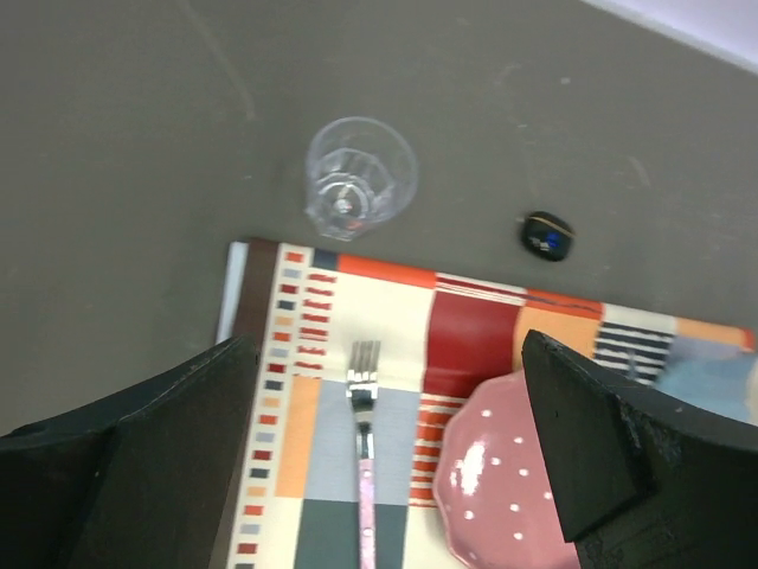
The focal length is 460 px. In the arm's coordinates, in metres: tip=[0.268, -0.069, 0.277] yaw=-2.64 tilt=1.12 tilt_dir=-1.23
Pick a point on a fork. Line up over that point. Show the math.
Fork: pixel (364, 358)
Where the gripper would land: (296, 372)
Offset right in the image ≈ 0.058 m
Offset up in the image ≈ 0.013 m
Image right, in the arm's axes = (cos(yaw), sin(yaw)) = (cos(-2.64), sin(-2.64)) = (-0.877, -0.481)
Image up, in the arm's axes = (-sin(yaw), cos(yaw)) = (0.481, -0.877)
Move = offset right × image right + offset up × image up = 0.058 × (-0.877, -0.481) + 0.013 × (0.481, -0.877) = (-0.045, -0.039) m
New position = tip + move = (0.268, -0.069) + (-0.045, -0.039) = (0.223, -0.108) m
Length of the move = √((-0.045)² + (-0.039)²) = 0.060 m
Lined up already (within 0.02 m)? 0.060 ≥ 0.02, so no
